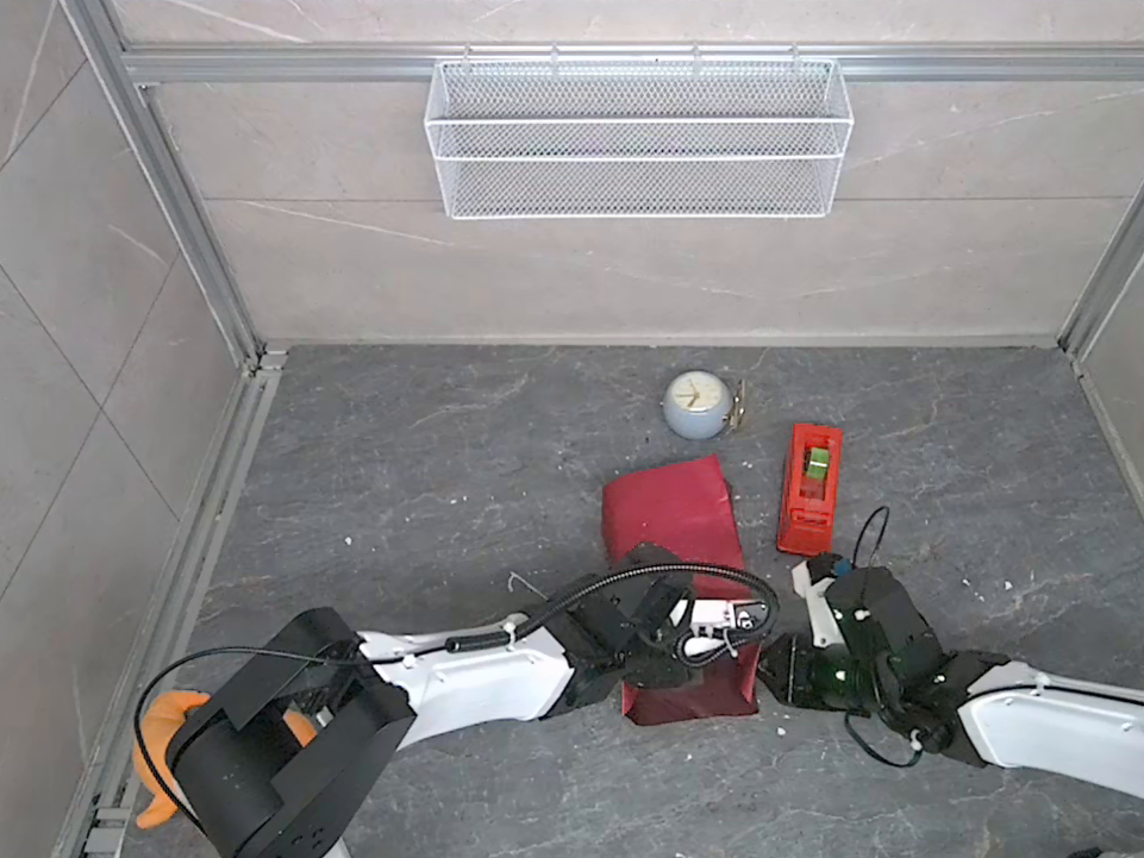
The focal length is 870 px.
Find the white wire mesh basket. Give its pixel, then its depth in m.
(491, 152), 0.952 m
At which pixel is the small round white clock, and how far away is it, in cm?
(696, 404), 111.0 cm
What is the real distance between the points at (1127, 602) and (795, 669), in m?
0.451
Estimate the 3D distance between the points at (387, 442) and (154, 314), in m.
0.310
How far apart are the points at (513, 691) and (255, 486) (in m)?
0.625
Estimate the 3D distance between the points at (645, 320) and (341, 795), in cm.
86.7
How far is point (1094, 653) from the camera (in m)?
0.939
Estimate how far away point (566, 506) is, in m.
1.058
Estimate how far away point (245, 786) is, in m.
0.460
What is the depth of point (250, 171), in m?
1.042
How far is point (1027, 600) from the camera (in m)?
0.984
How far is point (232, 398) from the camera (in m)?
1.241
